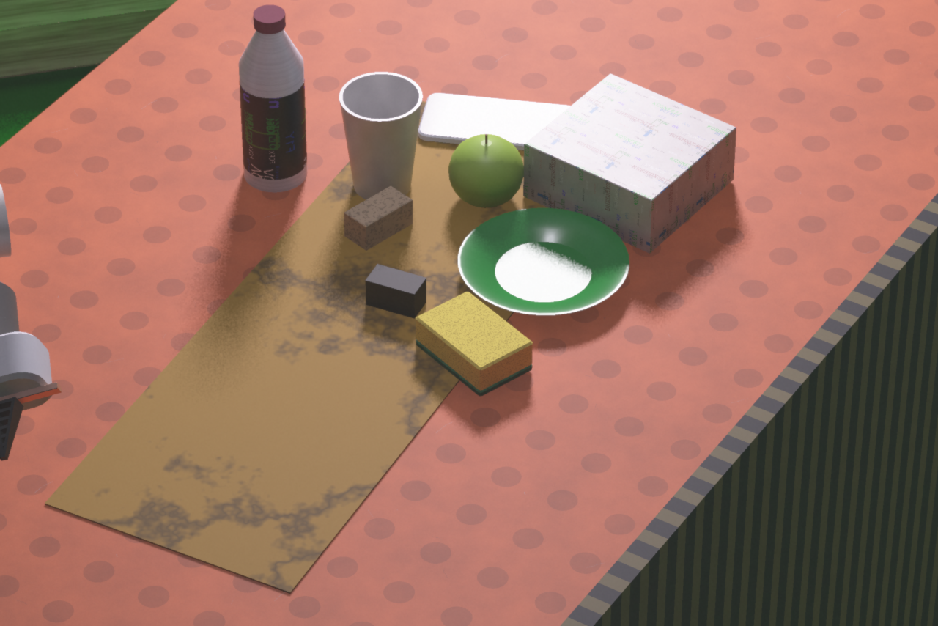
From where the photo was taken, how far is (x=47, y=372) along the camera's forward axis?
2.993m

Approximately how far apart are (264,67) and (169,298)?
236mm

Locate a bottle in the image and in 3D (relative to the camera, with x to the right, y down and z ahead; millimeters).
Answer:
(272, 105), at (-184, -195, 3510)

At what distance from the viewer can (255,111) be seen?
3.518 metres

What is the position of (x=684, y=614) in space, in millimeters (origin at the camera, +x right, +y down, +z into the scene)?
(162, 227, 2809)

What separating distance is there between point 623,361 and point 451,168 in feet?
0.927

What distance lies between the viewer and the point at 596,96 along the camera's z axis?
358.4 centimetres

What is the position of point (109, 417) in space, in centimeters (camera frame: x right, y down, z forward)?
(-32.0, 9.3, 332.1)

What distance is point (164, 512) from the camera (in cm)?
322.1

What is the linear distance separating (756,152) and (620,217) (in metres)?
0.199

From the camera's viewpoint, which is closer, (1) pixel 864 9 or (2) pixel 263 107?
(2) pixel 263 107

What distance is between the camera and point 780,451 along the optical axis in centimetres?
286.9

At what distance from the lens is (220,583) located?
10.353 feet

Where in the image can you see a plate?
[543, 261]

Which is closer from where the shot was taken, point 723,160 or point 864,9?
point 723,160

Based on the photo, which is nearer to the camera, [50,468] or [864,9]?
[50,468]

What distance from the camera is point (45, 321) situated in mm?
3425

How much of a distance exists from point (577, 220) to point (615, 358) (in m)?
0.185

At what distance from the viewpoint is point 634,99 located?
3.581 m
